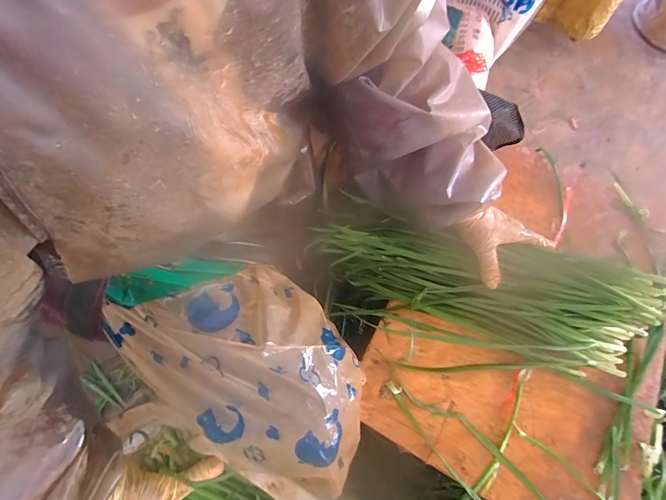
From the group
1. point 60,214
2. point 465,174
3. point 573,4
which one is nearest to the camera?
point 60,214

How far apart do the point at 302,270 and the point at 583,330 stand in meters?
0.39

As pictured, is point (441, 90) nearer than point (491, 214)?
Yes

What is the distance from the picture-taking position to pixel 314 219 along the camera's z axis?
52.9 cm

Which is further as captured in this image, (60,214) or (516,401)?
(516,401)

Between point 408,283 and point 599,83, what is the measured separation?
45.52 inches

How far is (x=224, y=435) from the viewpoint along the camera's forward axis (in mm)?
355

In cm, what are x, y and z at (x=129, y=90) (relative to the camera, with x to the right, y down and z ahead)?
(-9.1, -7.2, 15.1)

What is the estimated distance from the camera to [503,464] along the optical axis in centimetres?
46.1

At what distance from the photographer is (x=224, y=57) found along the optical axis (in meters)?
0.20

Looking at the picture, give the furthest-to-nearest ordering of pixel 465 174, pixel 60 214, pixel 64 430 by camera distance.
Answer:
pixel 465 174 → pixel 64 430 → pixel 60 214

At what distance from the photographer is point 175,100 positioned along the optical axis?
0.18 m

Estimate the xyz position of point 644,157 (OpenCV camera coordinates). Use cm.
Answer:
(96.0, -28.8, 111.2)

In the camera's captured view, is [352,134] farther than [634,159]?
No

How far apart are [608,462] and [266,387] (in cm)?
45.0

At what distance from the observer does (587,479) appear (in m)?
0.47

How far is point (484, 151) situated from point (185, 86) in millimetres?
344

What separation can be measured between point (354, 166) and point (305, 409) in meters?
0.26

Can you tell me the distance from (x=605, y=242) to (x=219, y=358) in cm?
61.9

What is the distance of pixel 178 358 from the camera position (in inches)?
13.70

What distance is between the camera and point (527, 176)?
2.010 feet

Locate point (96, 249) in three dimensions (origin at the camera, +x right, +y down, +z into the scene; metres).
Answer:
(-0.159, -0.001, 0.233)

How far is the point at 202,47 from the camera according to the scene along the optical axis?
183 millimetres
